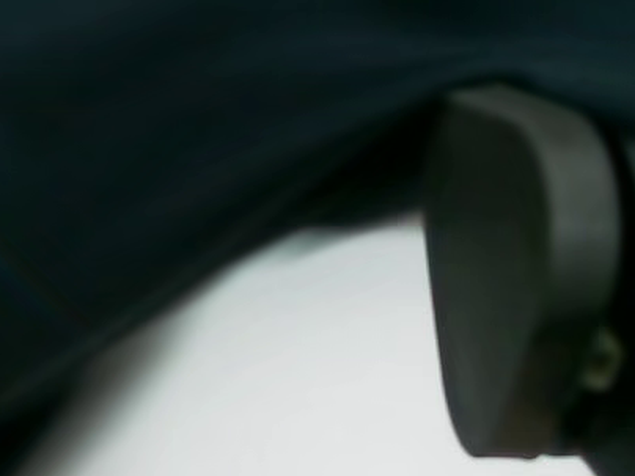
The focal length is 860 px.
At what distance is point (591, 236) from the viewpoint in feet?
0.258

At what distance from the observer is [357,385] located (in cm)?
16.2

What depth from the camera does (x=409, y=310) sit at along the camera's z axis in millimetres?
158

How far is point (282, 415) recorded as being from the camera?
0.535 ft

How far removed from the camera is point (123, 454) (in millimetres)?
165

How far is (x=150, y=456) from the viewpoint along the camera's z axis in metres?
0.166

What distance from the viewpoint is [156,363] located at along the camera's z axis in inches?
6.34
